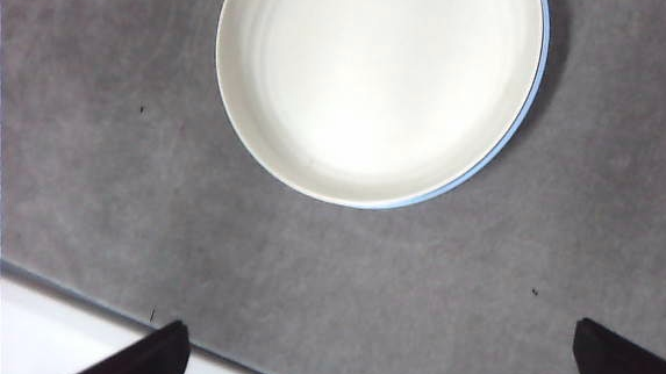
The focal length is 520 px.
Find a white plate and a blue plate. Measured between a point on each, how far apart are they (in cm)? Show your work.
White plate: pixel (378, 60), depth ≈ 34.5 cm
Blue plate: pixel (536, 60), depth ≈ 30.4 cm
Offset across the image ≈ 9.2 cm
Depth offset = 34.5 - 30.4 = 4.1 cm
Straight-line distance = sqrt(offset across the image^2 + depth offset^2) = sqrt(9.2^2 + 4.1^2) = 10.1 cm
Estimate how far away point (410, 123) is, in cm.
33.5
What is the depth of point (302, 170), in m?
0.342
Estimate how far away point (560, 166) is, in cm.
30.9
